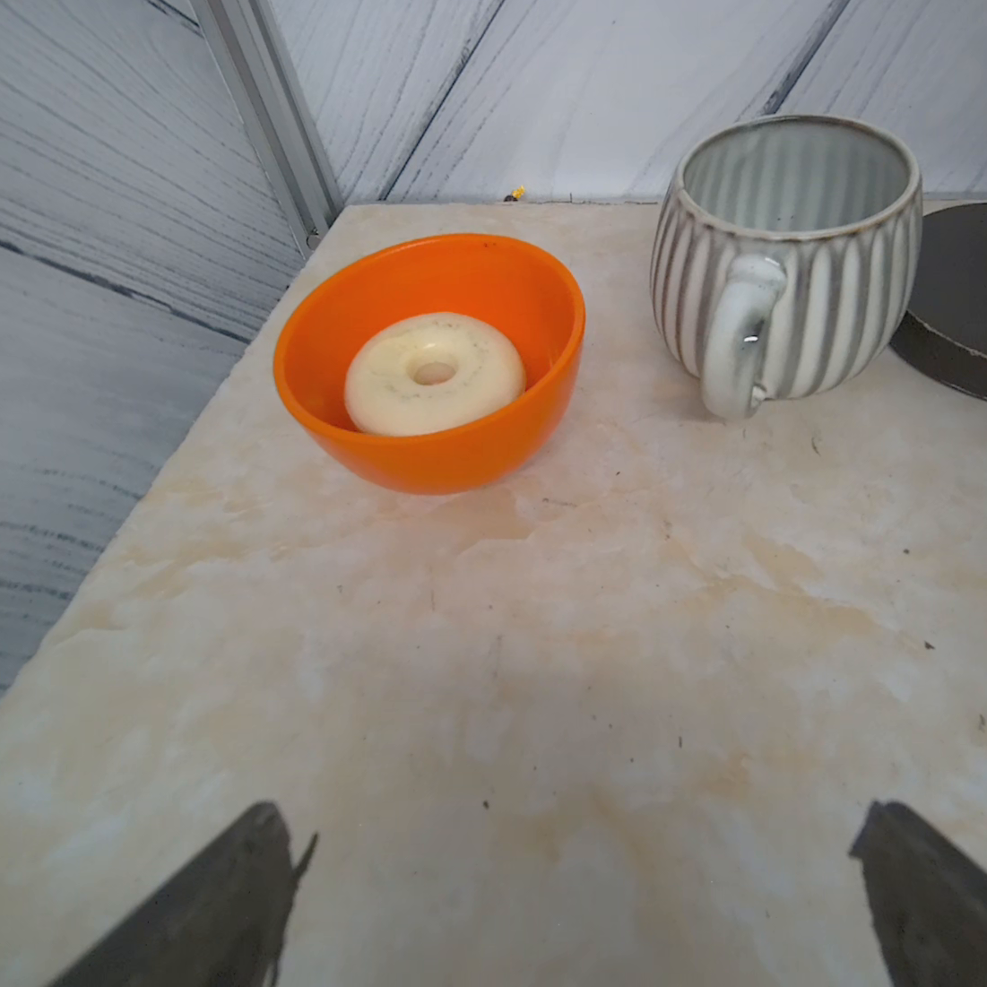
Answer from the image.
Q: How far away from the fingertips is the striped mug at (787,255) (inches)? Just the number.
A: 6.7
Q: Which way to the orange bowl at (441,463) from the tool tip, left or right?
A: left
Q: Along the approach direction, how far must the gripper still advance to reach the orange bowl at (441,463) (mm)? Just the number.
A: 117
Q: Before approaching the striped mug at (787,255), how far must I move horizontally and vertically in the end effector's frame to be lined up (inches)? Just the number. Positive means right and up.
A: 2.9, 2.4
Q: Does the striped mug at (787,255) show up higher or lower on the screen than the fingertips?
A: higher
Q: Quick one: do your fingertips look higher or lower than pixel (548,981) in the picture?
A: higher
